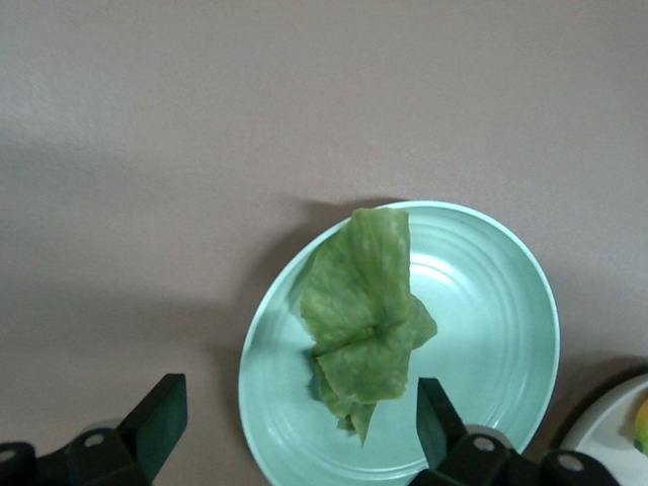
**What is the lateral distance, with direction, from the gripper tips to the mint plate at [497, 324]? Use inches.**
right by 4.7

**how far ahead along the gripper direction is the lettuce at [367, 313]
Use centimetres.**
4.3

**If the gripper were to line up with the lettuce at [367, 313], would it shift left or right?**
right

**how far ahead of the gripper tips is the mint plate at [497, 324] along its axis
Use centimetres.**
8.9

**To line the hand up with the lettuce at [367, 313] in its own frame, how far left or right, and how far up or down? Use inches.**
right by 1.2 and up by 0.9

